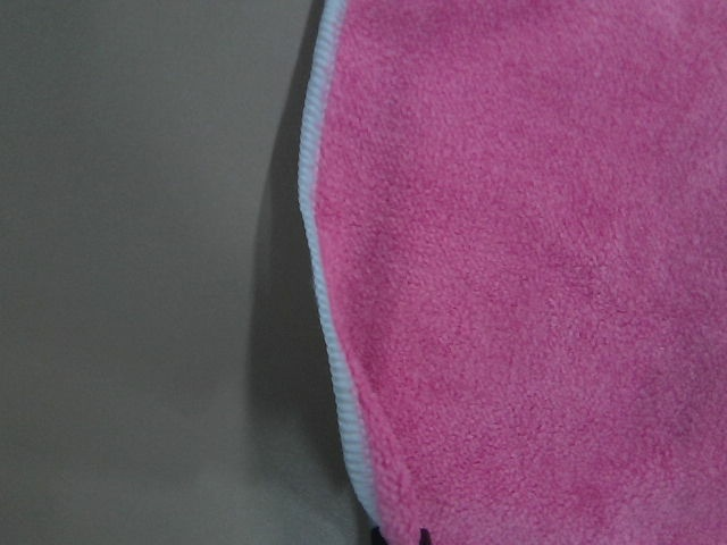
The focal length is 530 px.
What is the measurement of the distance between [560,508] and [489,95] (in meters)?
0.140

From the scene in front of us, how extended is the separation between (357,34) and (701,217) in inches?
5.42

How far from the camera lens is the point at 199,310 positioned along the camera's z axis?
158 millimetres

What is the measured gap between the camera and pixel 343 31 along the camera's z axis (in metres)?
0.160

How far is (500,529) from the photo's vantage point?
6.85 inches

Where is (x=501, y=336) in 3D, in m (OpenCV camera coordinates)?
(0.046, 0.021, 0.175)

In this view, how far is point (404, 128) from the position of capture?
16.4cm

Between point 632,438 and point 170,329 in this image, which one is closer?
point 170,329

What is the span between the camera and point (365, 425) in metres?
0.153

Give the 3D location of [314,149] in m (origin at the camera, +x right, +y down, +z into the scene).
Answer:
(-0.015, -0.038, 0.159)

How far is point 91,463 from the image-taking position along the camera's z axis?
0.154 metres

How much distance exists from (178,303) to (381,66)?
0.310 ft

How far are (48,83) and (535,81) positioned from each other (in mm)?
147

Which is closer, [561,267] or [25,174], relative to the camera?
[25,174]

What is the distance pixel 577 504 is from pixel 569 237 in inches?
3.61

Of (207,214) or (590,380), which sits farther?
(590,380)

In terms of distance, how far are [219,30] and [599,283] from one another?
0.481 feet

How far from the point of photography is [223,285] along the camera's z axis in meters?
0.159

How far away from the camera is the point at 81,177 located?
0.149 m

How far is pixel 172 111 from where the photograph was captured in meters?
0.154

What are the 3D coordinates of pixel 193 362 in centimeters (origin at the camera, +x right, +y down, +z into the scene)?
(-5.1, 2.6, 15.9)
